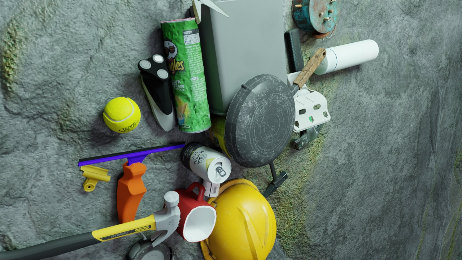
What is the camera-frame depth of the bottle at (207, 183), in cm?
77.3
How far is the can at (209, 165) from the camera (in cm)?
70.3
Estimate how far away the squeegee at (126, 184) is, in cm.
65.6
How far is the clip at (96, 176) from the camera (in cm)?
62.3
